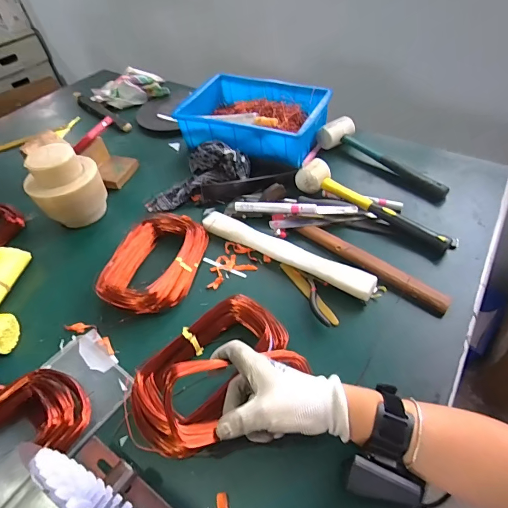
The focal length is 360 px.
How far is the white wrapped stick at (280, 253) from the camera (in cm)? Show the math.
Edge pixels: (204, 217), (376, 291)
Actual span ≈ 28.8 cm
Apparent span = √((376 − 204)² + (291 − 217)²) = 187 px
Depth = focal length × actual span ÷ apparent span = 360 × 28.8 ÷ 187 = 55.4 cm
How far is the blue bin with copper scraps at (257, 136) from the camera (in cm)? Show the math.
Edge pixels: (177, 106), (317, 133)
Actual span ≈ 31.3 cm
Apparent span = √((317 − 177)² + (133 − 106)²) = 143 px
Depth = focal length × actual span ÷ apparent span = 360 × 31.3 ÷ 143 = 78.8 cm
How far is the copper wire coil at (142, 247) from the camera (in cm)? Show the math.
Edge pixels: (184, 215), (135, 313)
Actual span ≈ 16.9 cm
Apparent span = √((184 − 135)² + (313 − 215)²) = 110 px
Depth = focal length × actual span ÷ apparent span = 360 × 16.9 ÷ 110 = 55.3 cm
